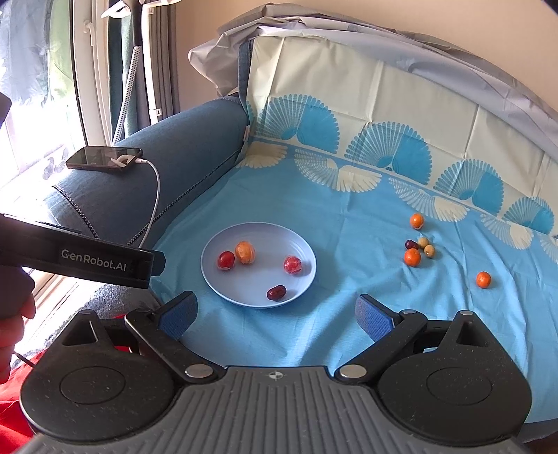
So how far away from us is the dark date at [276, 292] in this picture? Answer in cm. A rough figure will do. Format: JSON
Answer: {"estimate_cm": 40}
Could you work out the distance between the blue patterned cloth at [349, 224] and the dark date at [276, 292]? Answer in cm. A rough figure will do. Format: JSON
Answer: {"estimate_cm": 27}
Seen from the camera, which is farther off, point [237, 30] or the pale blue plate at [258, 295]? Format: JSON
Answer: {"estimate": "point [237, 30]"}
The blue patterned cloth at [349, 224] closer than point [329, 324]? Format: JSON
Answer: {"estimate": false}
Looking at this photo, what's the depth of point [186, 98]? Answer in cm. A rough figure will do. Format: JSON
Answer: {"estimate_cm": 105}
Camera distance of point [135, 297]? Answer in cm. A rough figure will do. Format: JSON
Answer: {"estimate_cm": 31}
The pale blue plate at [258, 295] and point [359, 62]: distance? Answer in cm. A rough figure will do. Format: JSON
Answer: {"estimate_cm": 68}
